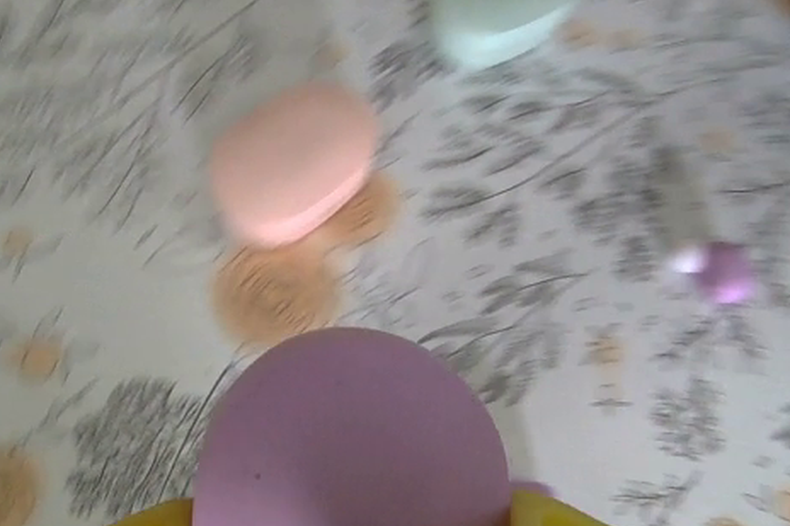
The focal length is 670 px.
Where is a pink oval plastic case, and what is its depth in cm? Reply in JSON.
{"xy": [291, 164], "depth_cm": 20.8}
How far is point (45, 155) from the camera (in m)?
0.23
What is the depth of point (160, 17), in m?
0.26
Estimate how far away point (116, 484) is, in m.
0.20
